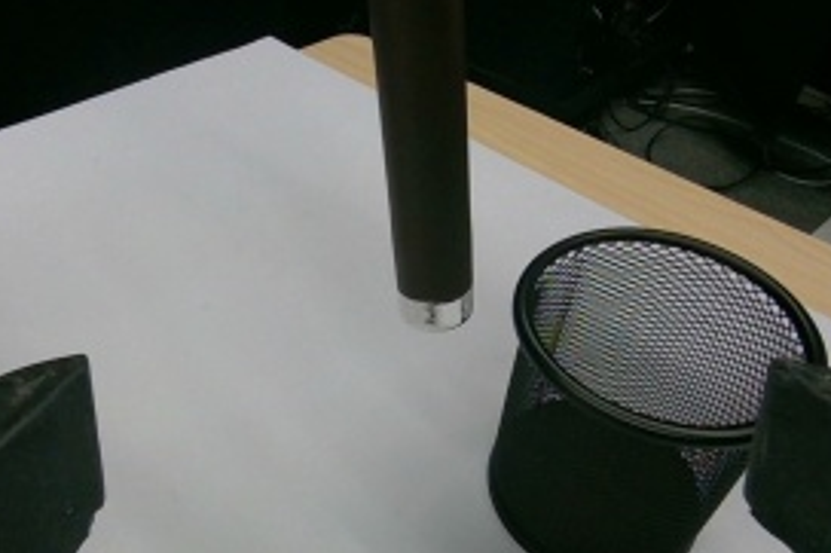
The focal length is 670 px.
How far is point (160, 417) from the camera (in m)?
0.298
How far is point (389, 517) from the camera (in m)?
0.264
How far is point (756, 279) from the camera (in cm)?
21.6
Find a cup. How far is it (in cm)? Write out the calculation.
Pixel: (658, 325)
Edge pixels: (517, 536), (721, 250)
Span in the image = sqrt((721 - 517)**2 + (536 - 250)**2) = 351 px
Physical span ~ 12.5 cm
Depth = focal length * physical span / span in the image = 670 * 12.5 / 351 = 23.9 cm
